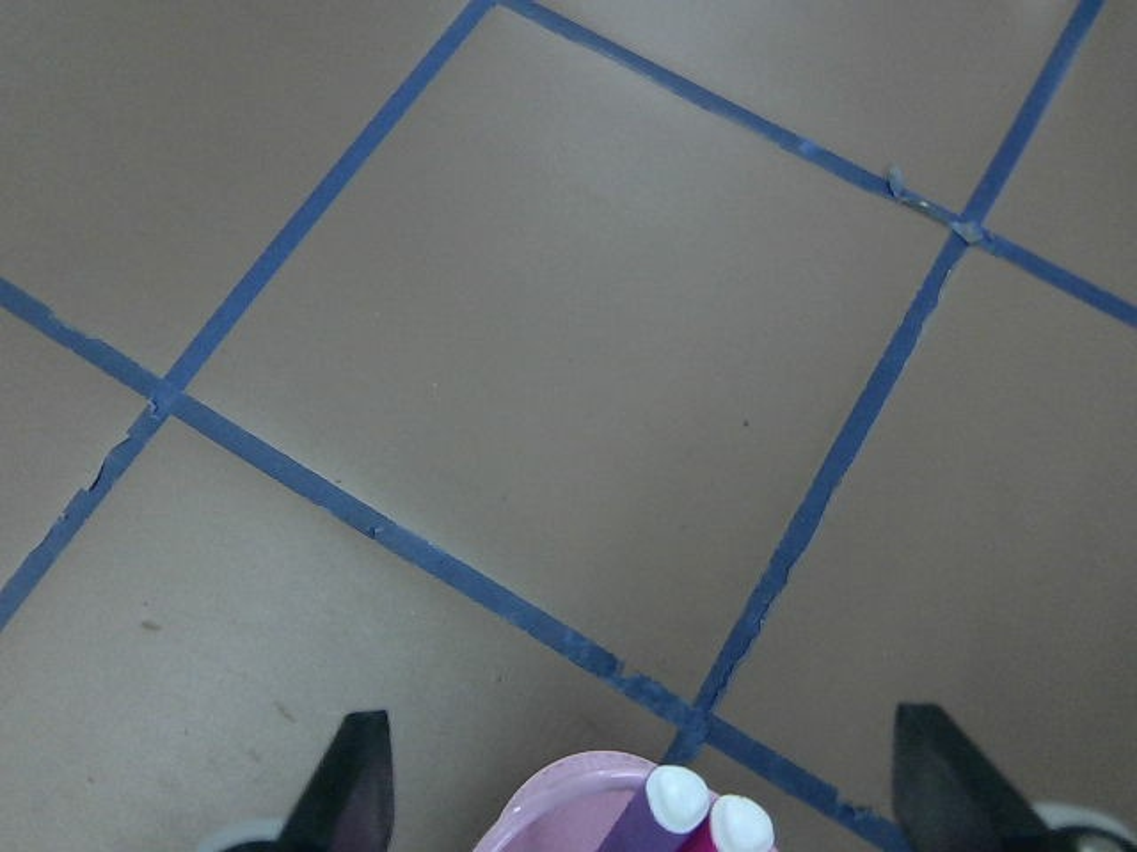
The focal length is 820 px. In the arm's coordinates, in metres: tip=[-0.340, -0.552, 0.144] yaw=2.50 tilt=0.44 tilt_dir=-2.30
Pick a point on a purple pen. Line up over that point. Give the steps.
Purple pen: at (668, 806)
Where the gripper would land: (596, 716)
Gap right in the picture ≈ 0.011 m
Gap up in the picture ≈ -0.019 m
Picture right, in the arm's axes = (cos(yaw), sin(yaw)) = (cos(2.50), sin(2.50)) = (-0.801, 0.598)
Picture up, in the arm's axes = (-sin(yaw), cos(yaw)) = (-0.598, -0.801)
Move = gap right × picture right + gap up × picture up = 0.011 × (-0.801, 0.598) + (-0.019) × (-0.598, -0.801) = (0.003, 0.022) m
New position = tip + move = (-0.340, -0.552) + (0.003, 0.022) = (-0.337, -0.530) m
Distance to move = √(0.003² + 0.022²) = 0.022 m
Already lined up (within 0.02 m)? 0.022 ≥ 0.02, so no
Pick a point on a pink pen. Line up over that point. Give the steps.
Pink pen: at (736, 826)
Where the gripper would land: (596, 716)
Gap right in the picture ≈ 0.027 m
Gap up in the picture ≈ -0.025 m
Picture right, in the arm's axes = (cos(yaw), sin(yaw)) = (cos(2.50), sin(2.50)) = (-0.801, 0.598)
Picture up, in the arm's axes = (-sin(yaw), cos(yaw)) = (-0.598, -0.801)
Move = gap right × picture right + gap up × picture up = 0.027 × (-0.801, 0.598) + (-0.025) × (-0.598, -0.801) = (-0.007, 0.036) m
New position = tip + move = (-0.340, -0.552) + (-0.007, 0.036) = (-0.347, -0.516) m
Distance to move = √((-0.007)² + 0.036²) = 0.037 m
Already lined up (within 0.02 m)? 0.037 ≥ 0.02, so no
